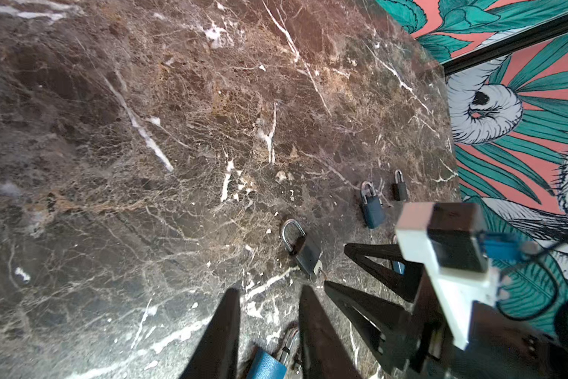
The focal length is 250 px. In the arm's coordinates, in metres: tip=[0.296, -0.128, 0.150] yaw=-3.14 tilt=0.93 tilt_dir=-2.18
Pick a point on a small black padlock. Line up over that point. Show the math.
Small black padlock: pixel (304, 249)
Where the gripper would land: (154, 261)
Offset right in the image ≈ 0.155 m
Offset up in the image ≈ 0.000 m
Image right, in the arm's axes = (cos(yaw), sin(yaw)) = (cos(-3.14), sin(-3.14)) = (-1.000, -0.002)
Image up, in the arm's axes = (-sin(yaw), cos(yaw)) = (0.002, -1.000)
Move = offset right · image right + offset up · image up = 0.155 · (-1.000, -0.002) + 0.000 · (0.002, -1.000) = (-0.155, 0.000) m
Goal = tip + move = (0.296, -0.128) + (-0.155, 0.000) = (0.141, -0.128) m
Length of the move = √((-0.155)² + 0.000²) = 0.155 m
Lined up before the move (within 0.02 m)? 0.155 ≥ 0.02, so no
